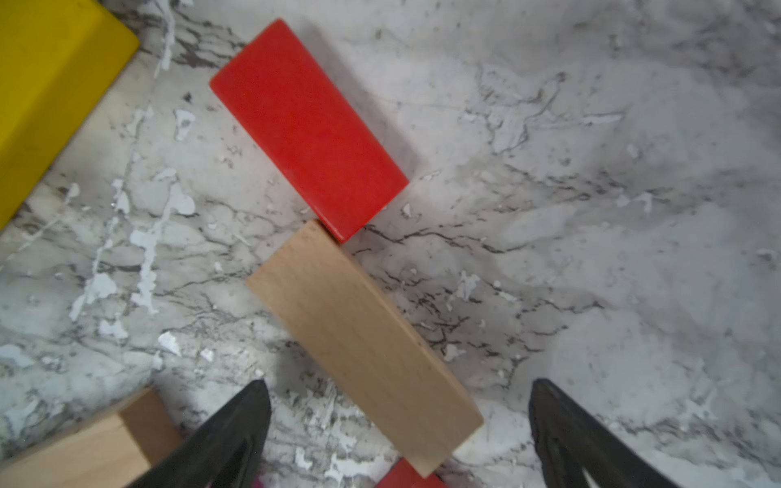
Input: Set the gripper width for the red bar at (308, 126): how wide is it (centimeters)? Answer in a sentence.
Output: The true width of the red bar at (308, 126) is 2.9 centimetres.
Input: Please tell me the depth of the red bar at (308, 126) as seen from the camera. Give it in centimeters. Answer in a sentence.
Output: In camera coordinates, the red bar at (308, 126) has a depth of 8.4 centimetres.
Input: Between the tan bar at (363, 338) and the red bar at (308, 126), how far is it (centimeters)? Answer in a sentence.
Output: The distance of the red bar at (308, 126) from the tan bar at (363, 338) is about 6.5 centimetres.
